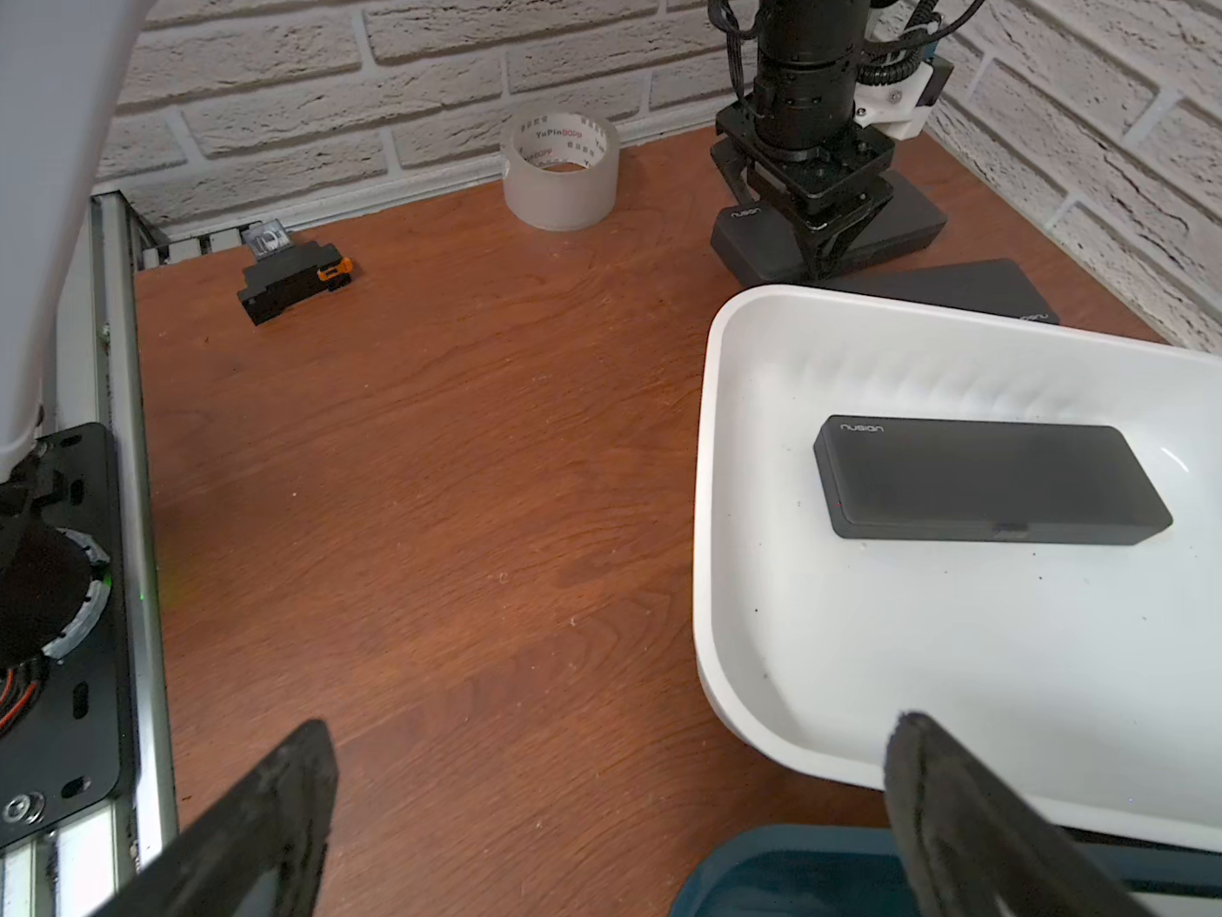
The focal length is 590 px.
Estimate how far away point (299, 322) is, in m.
0.412
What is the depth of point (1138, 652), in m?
0.321
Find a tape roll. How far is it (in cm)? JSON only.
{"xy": [562, 200], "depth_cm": 46.2}
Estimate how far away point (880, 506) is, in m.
0.315
